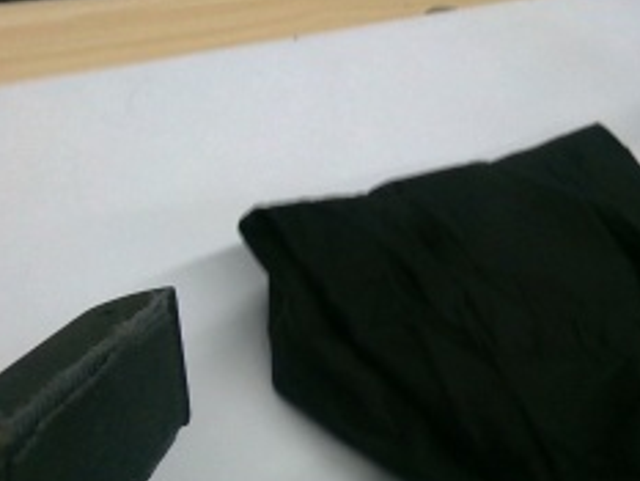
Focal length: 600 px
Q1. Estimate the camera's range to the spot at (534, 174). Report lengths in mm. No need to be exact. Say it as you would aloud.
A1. Two hundred sixty-two millimetres.

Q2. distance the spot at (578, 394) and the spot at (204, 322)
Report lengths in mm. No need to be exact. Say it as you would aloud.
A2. One hundred twenty-four millimetres.

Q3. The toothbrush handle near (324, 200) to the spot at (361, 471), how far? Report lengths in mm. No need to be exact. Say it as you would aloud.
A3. Not in this picture.

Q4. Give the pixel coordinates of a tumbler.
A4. No tumbler in this image.

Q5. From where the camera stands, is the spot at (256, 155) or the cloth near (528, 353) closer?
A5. The cloth near (528, 353).

